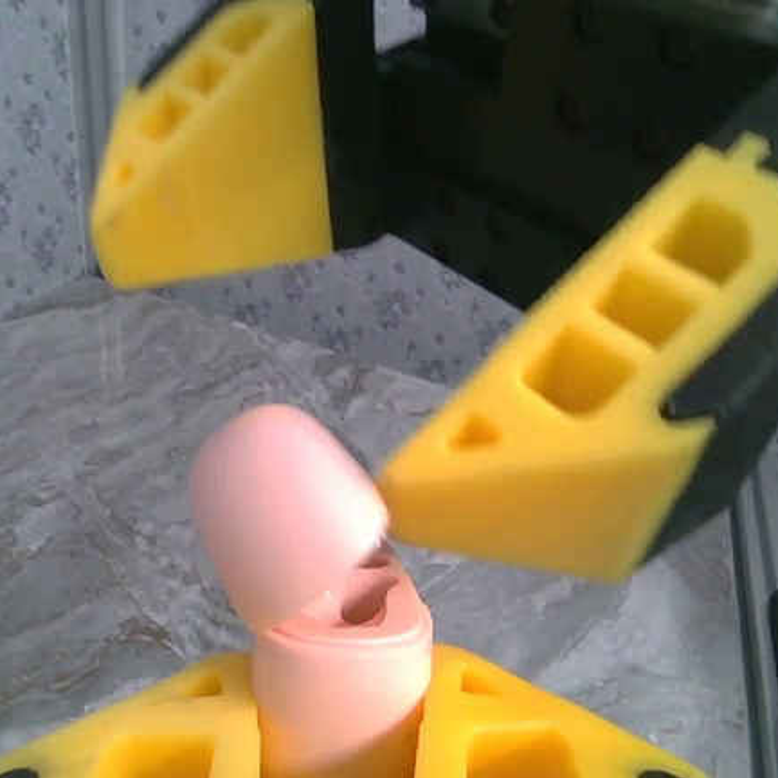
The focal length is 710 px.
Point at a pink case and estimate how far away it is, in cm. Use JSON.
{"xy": [337, 676], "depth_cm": 7.0}
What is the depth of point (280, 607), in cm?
7.2
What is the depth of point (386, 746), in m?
0.073
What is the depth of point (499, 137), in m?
0.145
